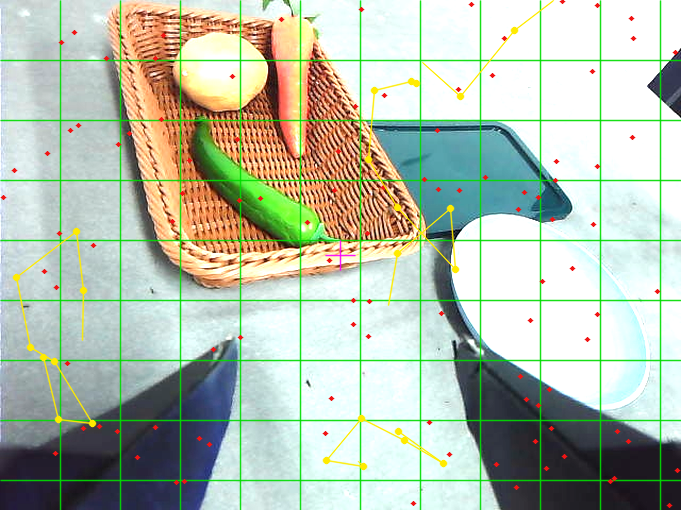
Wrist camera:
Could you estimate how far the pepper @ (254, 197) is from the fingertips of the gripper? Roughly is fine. roughly 10 inches
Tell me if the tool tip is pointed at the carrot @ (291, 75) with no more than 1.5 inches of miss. nope
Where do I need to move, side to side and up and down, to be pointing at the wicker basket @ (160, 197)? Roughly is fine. left 5 inches and up 0 inches
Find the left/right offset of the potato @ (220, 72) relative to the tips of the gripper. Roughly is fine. left 4 inches
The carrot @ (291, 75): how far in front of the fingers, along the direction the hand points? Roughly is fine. roughly 14 inches
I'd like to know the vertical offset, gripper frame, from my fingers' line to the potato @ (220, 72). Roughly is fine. up 3 inches
